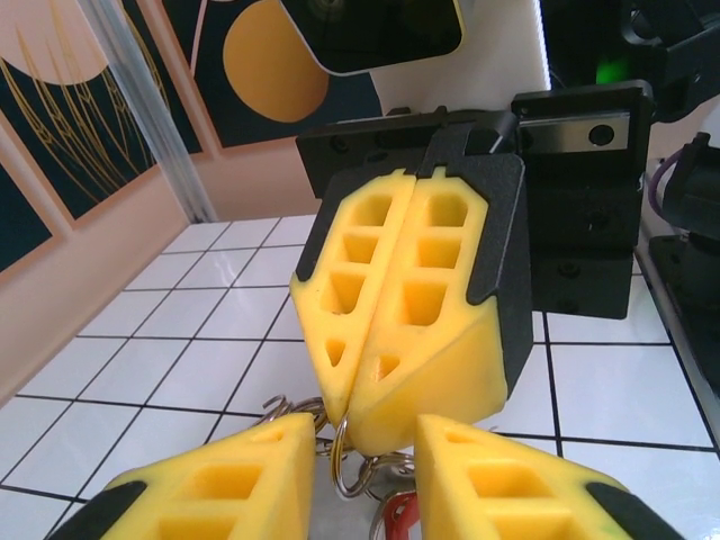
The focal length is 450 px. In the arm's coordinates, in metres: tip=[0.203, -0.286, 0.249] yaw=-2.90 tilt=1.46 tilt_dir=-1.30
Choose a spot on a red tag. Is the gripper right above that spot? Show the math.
Red tag: pixel (396, 521)
Where the gripper would land: (364, 434)
Error right in the image ~ -0.030 m, ignoring height (the point only appears right of the landing spot because of the viewpoint)
Error up in the image ~ 0.098 m, ignoring height (the point only appears below the landing spot because of the viewpoint)
Image right, in the arm's axes = (cos(yaw), sin(yaw)) = (cos(-2.90), sin(-2.90)) = (-0.971, -0.239)
Image up, in the arm's axes = (-sin(yaw), cos(yaw)) = (0.239, -0.971)
Move = error right * image right + error up * image up = -0.030 * (-0.971, -0.239) + 0.098 * (0.239, -0.971) = (0.053, -0.088) m
Target = tip + move = (0.203, -0.286) + (0.053, -0.088) = (0.256, -0.374) m
Distance to move = sqrt(0.053**2 + (-0.088)**2) = 0.103 m
Lined up (within 0.02 m)? 0.103 >= 0.02, so no
